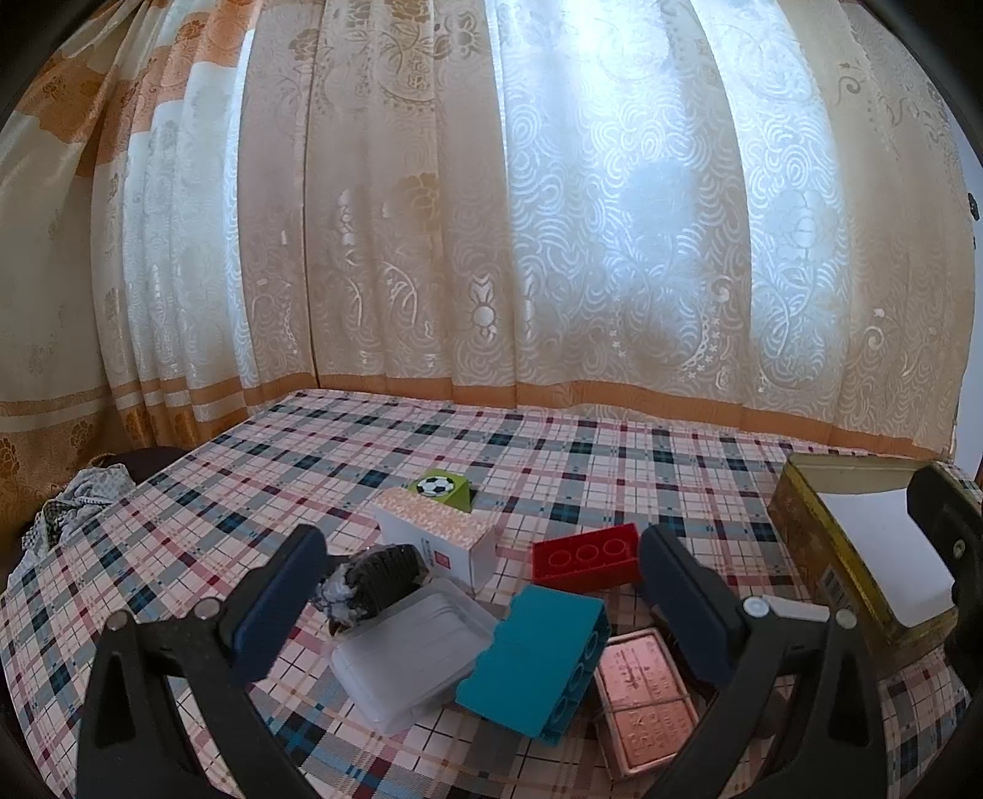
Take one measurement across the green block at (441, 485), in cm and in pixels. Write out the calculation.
Physical size ≈ 3.8 cm
Endpoints: (421, 477), (470, 496)
Apparent size = sqrt((470 - 421)^2 + (496 - 477)^2) = 53 px
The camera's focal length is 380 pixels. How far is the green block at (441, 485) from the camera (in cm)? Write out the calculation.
Depth = focal length * physical size / apparent size = 380 * 3.8 / 53 = 27.2 cm
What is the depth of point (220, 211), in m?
0.423
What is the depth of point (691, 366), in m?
0.374
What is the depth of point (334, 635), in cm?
15.6
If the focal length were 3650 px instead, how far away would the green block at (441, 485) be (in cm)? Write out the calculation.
Depth = focal length * physical size / apparent size = 3650 * 3.8 / 53 = 261.7 cm
